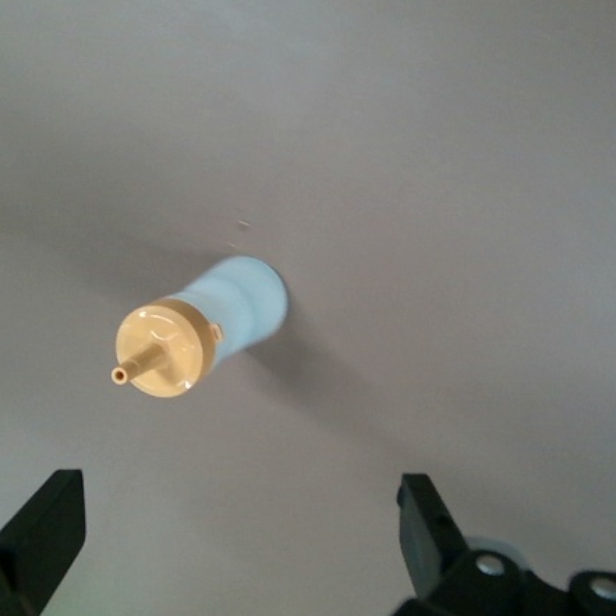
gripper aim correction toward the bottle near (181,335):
4.2 cm left, 2.0 cm up
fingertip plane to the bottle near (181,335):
12.9 cm
